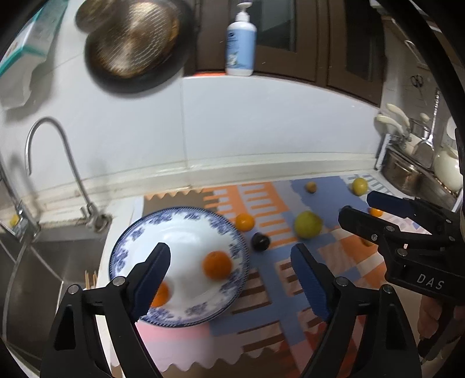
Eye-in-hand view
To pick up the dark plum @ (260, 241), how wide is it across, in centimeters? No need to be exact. That'd be about 3 centimeters.
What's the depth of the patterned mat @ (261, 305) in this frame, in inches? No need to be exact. Roughly 8 inches from the viewpoint.
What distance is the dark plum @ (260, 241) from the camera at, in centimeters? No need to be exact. That's 26 centimeters.
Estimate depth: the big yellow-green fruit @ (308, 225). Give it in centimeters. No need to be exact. About 27 centimeters from the camera.
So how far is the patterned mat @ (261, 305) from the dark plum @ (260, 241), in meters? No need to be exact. About 0.10 meters, straight-line.
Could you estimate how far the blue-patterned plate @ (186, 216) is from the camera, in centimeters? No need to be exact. That's 32 centimeters.
